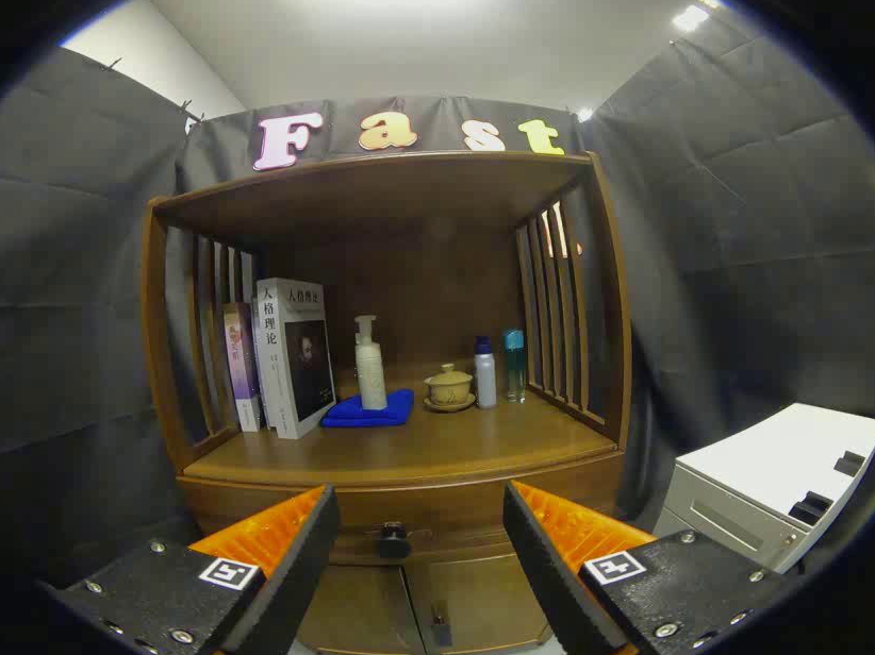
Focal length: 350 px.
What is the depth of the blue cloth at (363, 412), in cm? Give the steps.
True size ~ 14.8 cm
Edge pixels: (323, 418), (412, 405)
Size in the image = sqrt((412 - 323)**2 + (418 - 405)**2) = 90 px
Distance from the camera = focal length * true size / size in the image = 350 * 14.8 / 90 = 57.6 cm
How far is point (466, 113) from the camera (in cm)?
121.9
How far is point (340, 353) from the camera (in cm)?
68.7
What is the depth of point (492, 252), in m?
0.676
